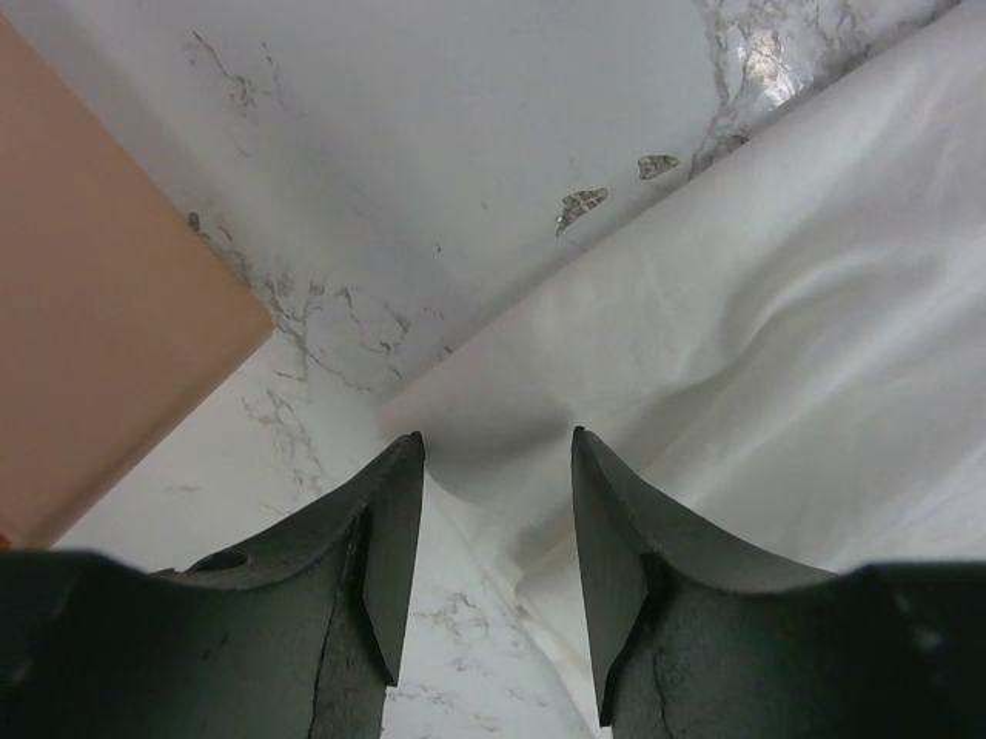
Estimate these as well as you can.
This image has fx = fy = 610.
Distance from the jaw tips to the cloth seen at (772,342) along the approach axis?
1.8 centimeters

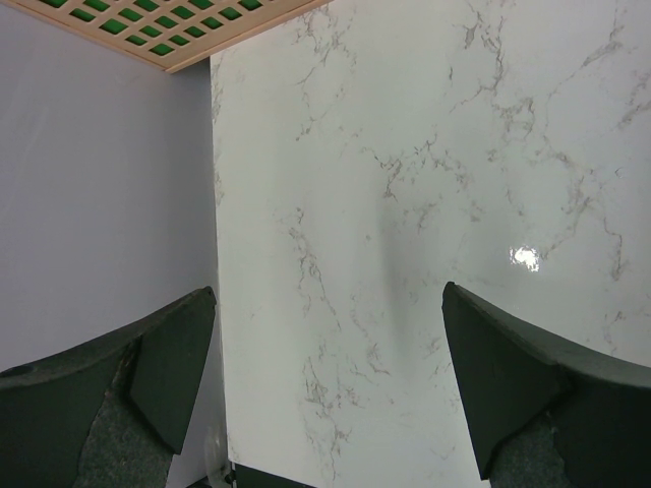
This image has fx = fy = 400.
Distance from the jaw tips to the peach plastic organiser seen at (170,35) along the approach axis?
25.4 centimeters

